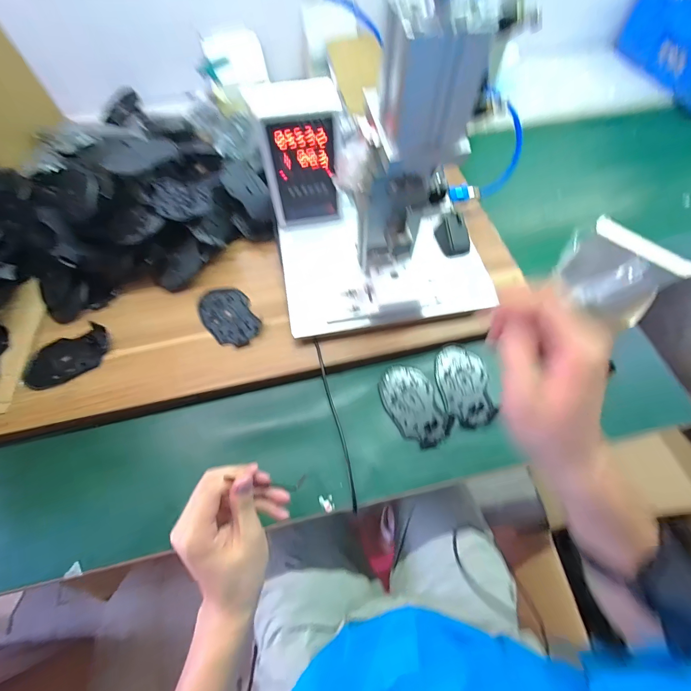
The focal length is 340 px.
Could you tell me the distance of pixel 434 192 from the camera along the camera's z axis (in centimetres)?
52.5

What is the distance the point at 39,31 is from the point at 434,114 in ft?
3.821

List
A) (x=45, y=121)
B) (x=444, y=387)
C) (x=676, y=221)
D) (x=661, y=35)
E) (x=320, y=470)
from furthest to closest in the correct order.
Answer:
(x=676, y=221), (x=661, y=35), (x=45, y=121), (x=444, y=387), (x=320, y=470)

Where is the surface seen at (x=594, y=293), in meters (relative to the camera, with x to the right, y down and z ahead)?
(0.351, -0.073, 0.476)

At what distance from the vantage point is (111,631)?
3.224ft

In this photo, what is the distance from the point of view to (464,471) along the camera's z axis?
17.41 inches

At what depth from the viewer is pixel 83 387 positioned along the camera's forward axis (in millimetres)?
469

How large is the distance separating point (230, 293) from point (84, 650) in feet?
3.743

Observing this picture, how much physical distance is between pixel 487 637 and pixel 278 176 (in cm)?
68.8

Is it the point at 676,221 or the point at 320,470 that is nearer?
the point at 320,470

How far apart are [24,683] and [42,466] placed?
810 mm

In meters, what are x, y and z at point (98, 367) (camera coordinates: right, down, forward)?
(-0.351, 0.031, 0.481)

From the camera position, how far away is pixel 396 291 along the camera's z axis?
465 millimetres

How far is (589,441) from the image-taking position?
9.49 inches

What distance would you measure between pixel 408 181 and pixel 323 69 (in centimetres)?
70.0

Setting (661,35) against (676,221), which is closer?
(661,35)

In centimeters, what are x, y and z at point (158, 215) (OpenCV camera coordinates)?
(-27.7, -19.3, 50.1)

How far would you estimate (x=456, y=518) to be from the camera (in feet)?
1.754

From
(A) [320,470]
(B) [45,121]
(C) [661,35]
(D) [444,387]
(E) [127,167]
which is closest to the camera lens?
(A) [320,470]

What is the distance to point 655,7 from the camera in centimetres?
82.3

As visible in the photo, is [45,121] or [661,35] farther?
[661,35]

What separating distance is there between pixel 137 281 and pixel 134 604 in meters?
1.065

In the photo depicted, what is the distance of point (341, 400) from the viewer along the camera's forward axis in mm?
468
